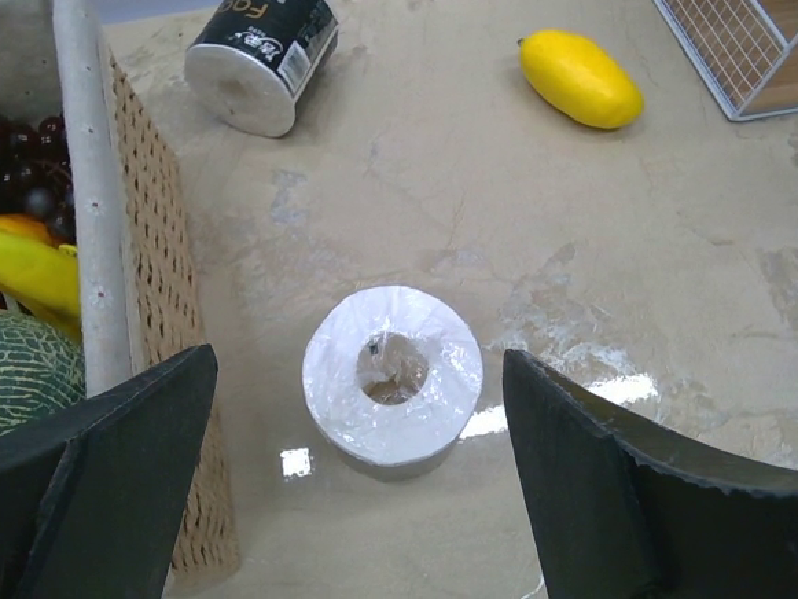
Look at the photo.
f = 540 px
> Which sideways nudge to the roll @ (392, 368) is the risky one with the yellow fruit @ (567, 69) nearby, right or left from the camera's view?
Right.
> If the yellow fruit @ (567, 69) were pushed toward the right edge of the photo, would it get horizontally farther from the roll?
Yes.
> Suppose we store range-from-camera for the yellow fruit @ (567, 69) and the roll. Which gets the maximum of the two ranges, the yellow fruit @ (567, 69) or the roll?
The yellow fruit.
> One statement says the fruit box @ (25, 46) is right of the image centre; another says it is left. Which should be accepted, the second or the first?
The second.
